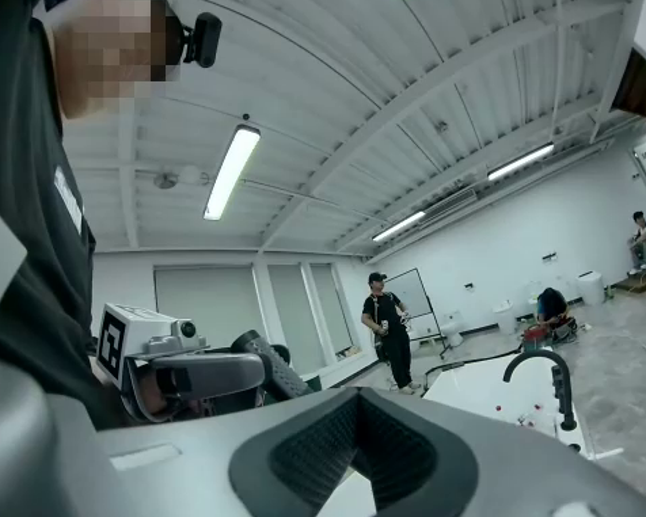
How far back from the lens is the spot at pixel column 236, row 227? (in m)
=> 3.246 m
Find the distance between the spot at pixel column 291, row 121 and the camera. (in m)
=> 1.824 m
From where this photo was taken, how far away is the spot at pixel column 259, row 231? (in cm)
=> 357.2 cm
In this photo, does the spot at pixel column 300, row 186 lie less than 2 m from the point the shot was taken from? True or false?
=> false
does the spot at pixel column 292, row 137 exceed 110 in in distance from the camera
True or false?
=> false
